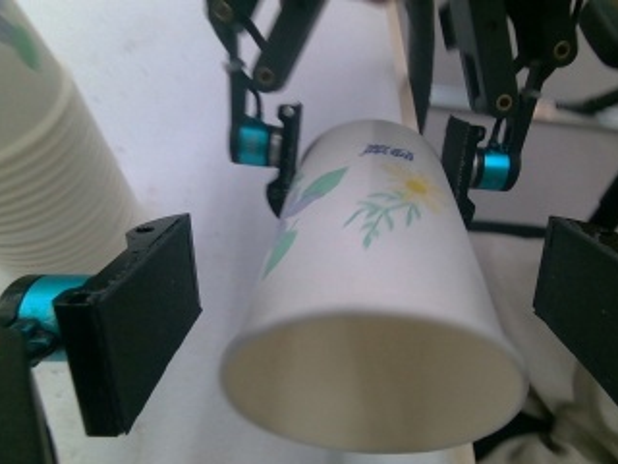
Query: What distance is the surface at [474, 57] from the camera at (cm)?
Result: 13.3 centimetres.
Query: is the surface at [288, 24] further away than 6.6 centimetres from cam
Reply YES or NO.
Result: YES
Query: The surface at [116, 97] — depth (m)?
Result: 0.319 metres.
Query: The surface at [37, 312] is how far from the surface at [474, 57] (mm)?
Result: Around 136 millimetres, point to point.
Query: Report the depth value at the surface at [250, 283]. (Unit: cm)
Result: Around 23.7 centimetres.
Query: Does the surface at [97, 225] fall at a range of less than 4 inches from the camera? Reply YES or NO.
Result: NO
